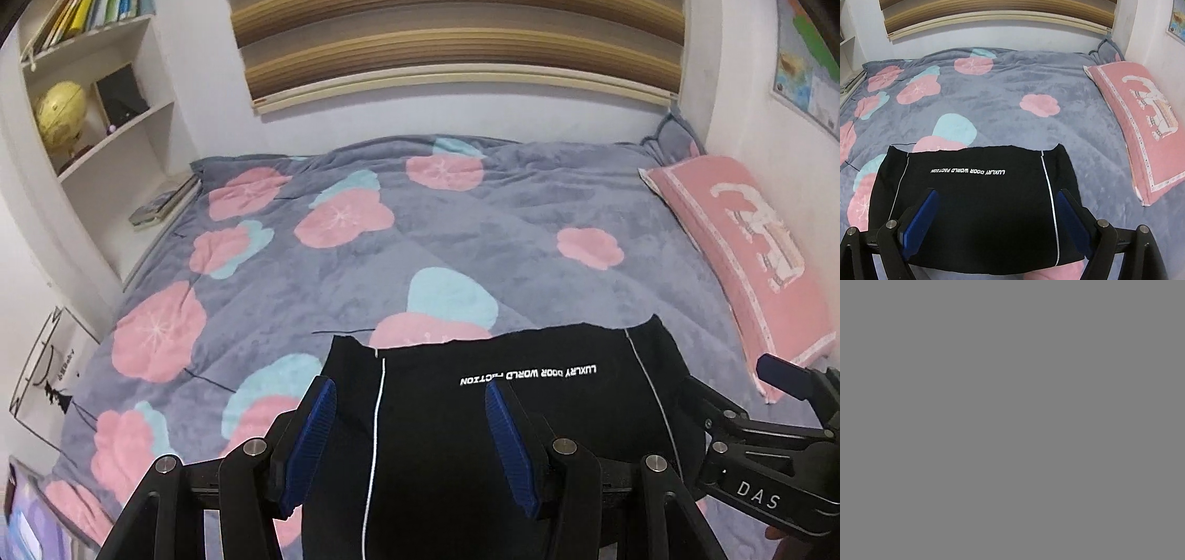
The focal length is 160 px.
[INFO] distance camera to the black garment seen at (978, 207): 0.31 m
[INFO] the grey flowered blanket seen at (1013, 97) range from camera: 0.64 m
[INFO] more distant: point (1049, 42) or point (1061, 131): point (1049, 42)
